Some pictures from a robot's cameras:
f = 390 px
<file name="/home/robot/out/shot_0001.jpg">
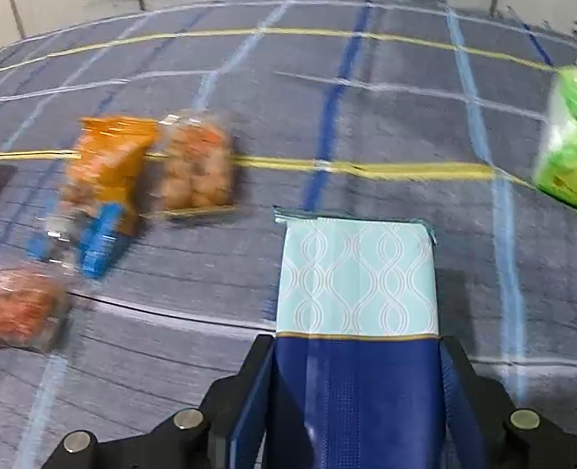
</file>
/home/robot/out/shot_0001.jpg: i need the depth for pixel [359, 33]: 0.356 m
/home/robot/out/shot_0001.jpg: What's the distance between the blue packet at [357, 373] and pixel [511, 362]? 0.082 m
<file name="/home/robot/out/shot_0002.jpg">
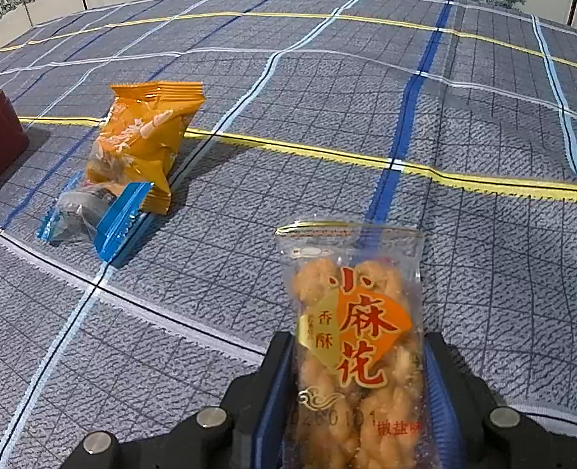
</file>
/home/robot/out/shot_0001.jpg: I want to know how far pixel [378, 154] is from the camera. 0.223 m
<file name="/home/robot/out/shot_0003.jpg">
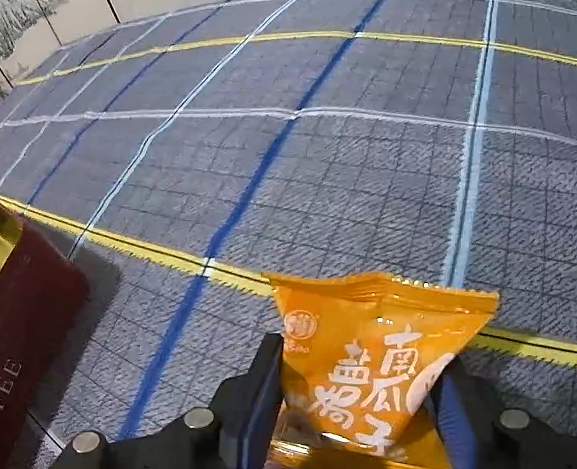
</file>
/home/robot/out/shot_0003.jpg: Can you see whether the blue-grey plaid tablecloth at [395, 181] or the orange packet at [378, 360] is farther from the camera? the blue-grey plaid tablecloth
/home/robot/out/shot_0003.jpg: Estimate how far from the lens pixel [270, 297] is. 0.155 m
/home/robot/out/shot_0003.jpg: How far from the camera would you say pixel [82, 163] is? 0.273 m
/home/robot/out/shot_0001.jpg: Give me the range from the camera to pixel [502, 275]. 0.165 m
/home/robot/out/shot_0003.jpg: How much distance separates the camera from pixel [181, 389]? 0.141 m
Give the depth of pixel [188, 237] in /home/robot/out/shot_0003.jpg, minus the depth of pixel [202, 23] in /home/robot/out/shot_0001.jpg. -0.230 m
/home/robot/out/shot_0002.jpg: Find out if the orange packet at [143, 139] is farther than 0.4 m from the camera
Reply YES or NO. NO
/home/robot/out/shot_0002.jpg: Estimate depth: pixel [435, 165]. 0.179 m
